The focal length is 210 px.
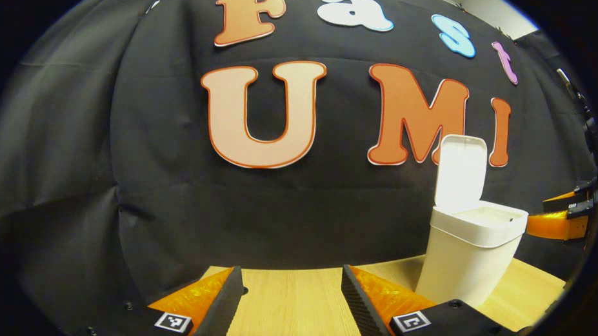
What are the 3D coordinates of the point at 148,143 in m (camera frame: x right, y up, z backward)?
(-0.412, 0.084, -0.454)

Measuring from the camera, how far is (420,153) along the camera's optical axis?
50.9 cm

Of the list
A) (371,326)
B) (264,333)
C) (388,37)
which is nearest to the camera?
(371,326)

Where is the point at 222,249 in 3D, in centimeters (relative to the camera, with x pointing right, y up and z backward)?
(-23.4, -28.2, -56.0)

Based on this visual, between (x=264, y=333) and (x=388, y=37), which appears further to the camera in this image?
(x=388, y=37)

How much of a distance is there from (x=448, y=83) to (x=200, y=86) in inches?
29.66

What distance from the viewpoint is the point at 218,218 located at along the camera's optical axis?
0.55 metres

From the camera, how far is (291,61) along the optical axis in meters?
0.48

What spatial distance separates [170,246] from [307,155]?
0.50 meters

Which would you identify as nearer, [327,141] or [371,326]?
[371,326]

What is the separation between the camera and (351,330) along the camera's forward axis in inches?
12.02

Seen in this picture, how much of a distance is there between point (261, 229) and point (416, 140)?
523 millimetres

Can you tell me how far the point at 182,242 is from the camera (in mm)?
512

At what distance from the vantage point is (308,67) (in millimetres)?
485

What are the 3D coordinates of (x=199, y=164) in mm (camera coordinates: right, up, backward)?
(-280, 13, -531)

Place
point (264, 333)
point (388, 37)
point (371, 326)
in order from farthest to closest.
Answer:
point (388, 37) → point (264, 333) → point (371, 326)

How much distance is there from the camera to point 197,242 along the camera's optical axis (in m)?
0.54

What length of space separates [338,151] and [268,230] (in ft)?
1.04

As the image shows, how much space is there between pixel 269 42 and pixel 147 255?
30.51 inches

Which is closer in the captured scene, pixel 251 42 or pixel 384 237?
pixel 251 42

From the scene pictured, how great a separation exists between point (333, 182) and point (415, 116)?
1.039 feet

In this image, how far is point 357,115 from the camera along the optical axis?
1.660 feet

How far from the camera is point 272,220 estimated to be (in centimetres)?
55.1
